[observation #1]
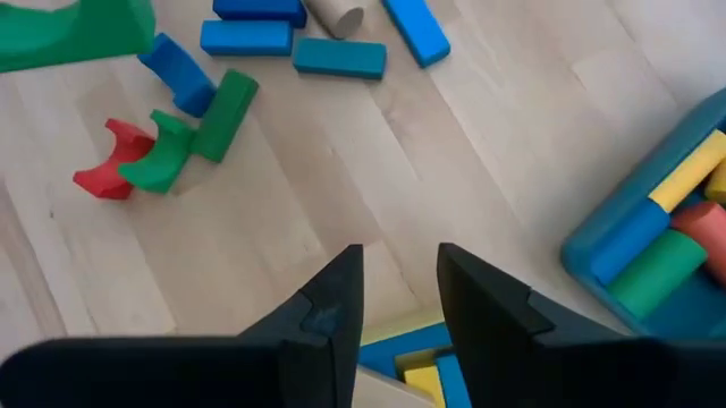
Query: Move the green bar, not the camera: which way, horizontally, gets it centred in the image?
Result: left
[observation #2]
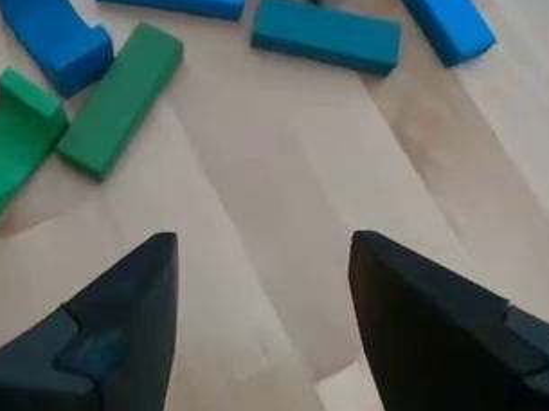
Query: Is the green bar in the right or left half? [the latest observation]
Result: left
